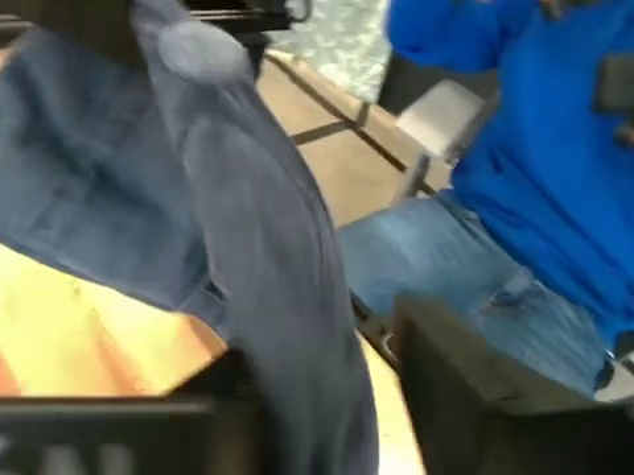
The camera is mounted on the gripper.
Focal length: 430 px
Operator: In this picture, how far from the camera is the surface at [583, 383]? Use cm. Just the number.
Robot: 59.8
Operator: How far do you reckon the surface at [357, 268] is from the surface at [583, 383]? Use cm. Just the number.
Robot: 36.0
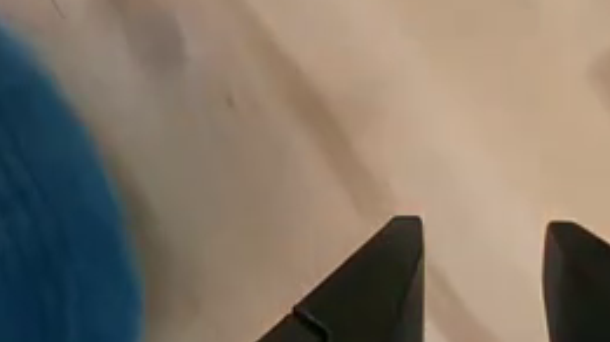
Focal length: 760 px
Operator: In this picture, how far from the camera is the surface at [106, 132]? Use cm. Just the number.
Robot: 24.5
Operator: How far do you reckon the surface at [19, 261] is from the surface at [217, 115]? Use cm. Just the number.
Robot: 7.4
